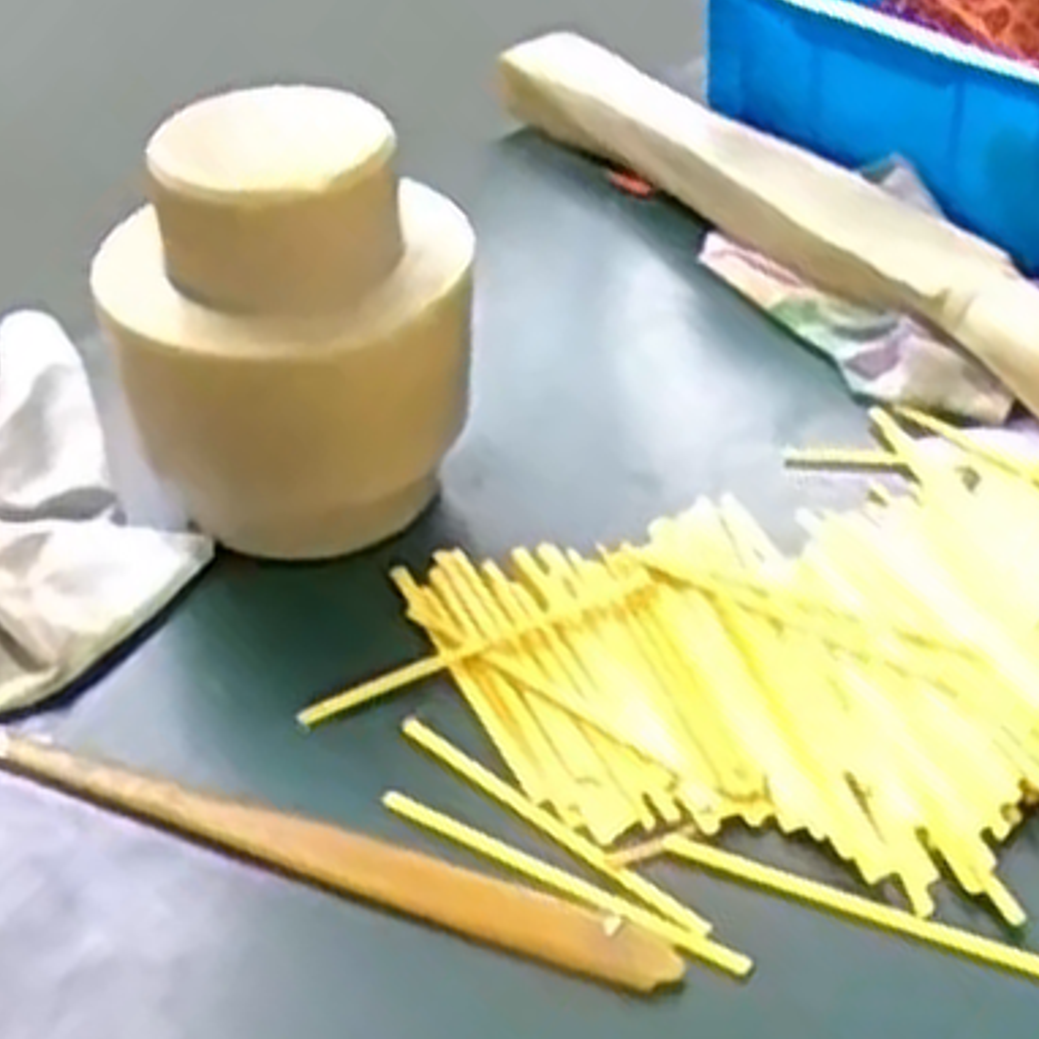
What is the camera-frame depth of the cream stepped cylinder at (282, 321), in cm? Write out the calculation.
Edge pixels: (282, 85), (282, 560)
True size parallel to the image plane ≈ 14.3 cm
Size in pixels = 560 - 85 = 475 px
Focal length ≈ 2000 px
Distance from the camera = focal length * true size / size in pixels = 2000 * 14.3 / 475 = 60.2 cm
